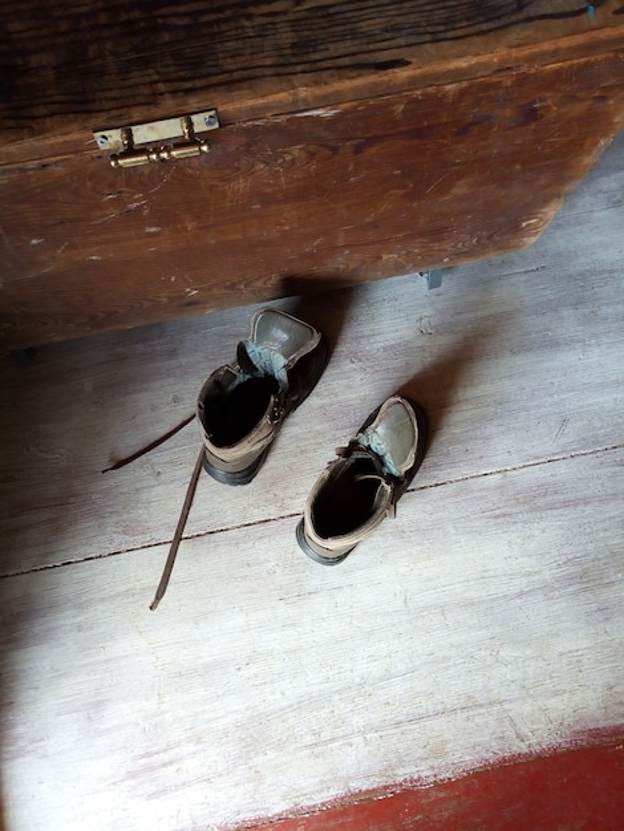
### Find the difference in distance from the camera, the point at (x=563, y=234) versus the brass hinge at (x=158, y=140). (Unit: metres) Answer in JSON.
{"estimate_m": 0.44}

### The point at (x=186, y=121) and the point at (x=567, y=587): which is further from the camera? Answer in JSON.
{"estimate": "point at (x=567, y=587)"}

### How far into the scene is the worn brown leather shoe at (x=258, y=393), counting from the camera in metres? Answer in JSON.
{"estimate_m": 1.43}

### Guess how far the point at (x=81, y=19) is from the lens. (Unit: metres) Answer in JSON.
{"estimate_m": 1.10}

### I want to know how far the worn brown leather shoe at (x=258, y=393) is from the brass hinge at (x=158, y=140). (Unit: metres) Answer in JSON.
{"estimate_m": 0.42}

